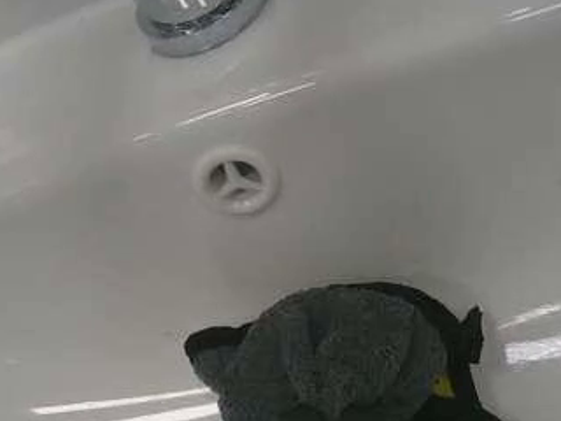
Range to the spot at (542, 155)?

22.4 cm.

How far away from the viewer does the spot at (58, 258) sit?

26.5 cm.

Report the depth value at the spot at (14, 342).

29.0 cm.

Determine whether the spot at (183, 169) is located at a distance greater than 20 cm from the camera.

Yes.

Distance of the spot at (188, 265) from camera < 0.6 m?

Yes.

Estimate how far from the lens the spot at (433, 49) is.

21.0 cm.

